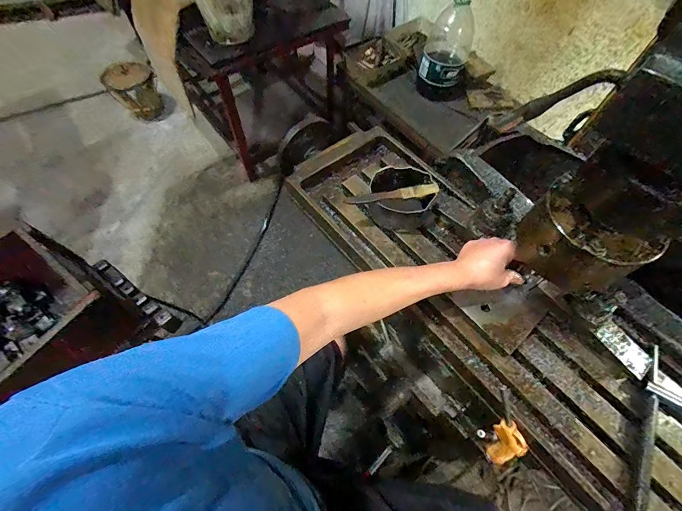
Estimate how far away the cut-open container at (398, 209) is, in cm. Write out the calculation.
Edge pixels: (369, 204), (434, 204)
Actual size across the view ≈ 11.2 cm
Size in the image = 434 - 369 = 65 px
Focal length ≈ 320 px
Distance = focal length * actual size / size in the image = 320 * 11.2 / 65 = 55.1 cm
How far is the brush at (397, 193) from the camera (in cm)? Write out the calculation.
Edge pixels: (343, 202), (439, 188)
Actual size across the view ≈ 15.5 cm
Size in the image = sqrt((439 - 343)^2 + (202 - 188)^2) = 97 px
Distance = focal length * actual size / size in the image = 320 * 15.5 / 97 = 51.1 cm
